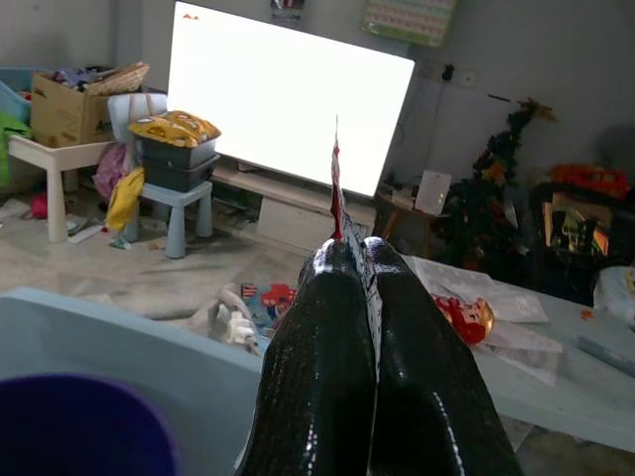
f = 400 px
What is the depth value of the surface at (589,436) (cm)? 78.6
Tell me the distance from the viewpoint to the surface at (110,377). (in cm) 47.3
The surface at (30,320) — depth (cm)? 47.0
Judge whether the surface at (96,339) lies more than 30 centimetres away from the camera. Yes
